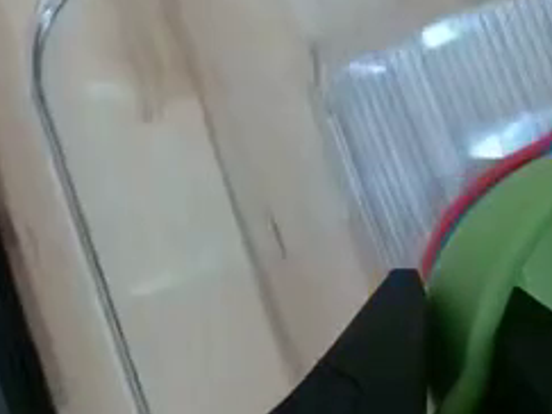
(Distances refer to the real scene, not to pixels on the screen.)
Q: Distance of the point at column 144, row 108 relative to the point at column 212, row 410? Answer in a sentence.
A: The direct distance between the point at column 212, row 410 and the point at column 144, row 108 works out to 10.6 centimeters.
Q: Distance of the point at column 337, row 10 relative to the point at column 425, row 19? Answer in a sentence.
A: The direct distance between the point at column 425, row 19 and the point at column 337, row 10 works out to 2.9 centimeters.
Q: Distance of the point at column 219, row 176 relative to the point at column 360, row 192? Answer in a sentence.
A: The direct distance between the point at column 360, row 192 and the point at column 219, row 176 works out to 5.0 centimeters.
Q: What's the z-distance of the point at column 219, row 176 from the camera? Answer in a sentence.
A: The distance between the lens and the point at column 219, row 176 is 24.9 centimeters.
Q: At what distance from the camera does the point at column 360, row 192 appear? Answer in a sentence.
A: The point at column 360, row 192 is at a depth of 22.8 centimeters.
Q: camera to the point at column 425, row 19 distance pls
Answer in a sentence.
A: Along the camera's viewing axis, the point at column 425, row 19 is 21.3 centimeters out.
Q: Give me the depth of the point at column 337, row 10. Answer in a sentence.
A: Seen from the camera, the point at column 337, row 10 lies at a depth of 22.5 centimeters.
